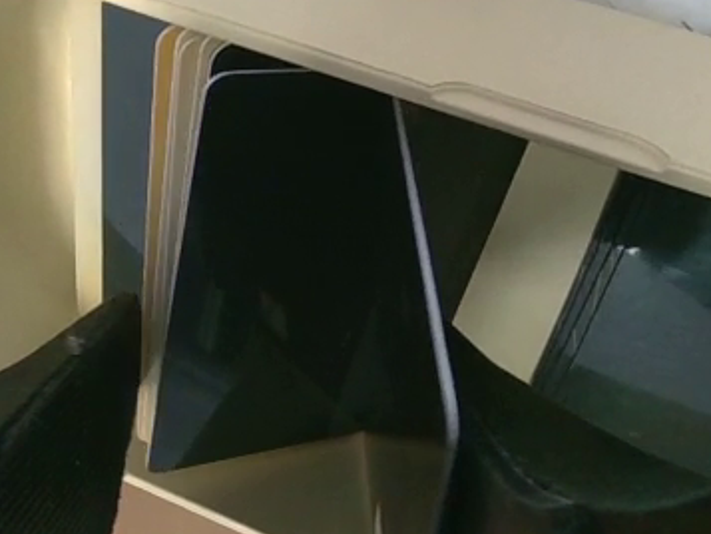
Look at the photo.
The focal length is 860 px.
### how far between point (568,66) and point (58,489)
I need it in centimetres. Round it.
7 cm

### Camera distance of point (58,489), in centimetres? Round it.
9 cm

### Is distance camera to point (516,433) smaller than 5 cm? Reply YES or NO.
NO

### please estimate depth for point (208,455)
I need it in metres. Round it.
0.15 m

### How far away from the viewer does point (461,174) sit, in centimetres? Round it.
13 cm

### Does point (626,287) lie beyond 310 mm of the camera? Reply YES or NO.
NO

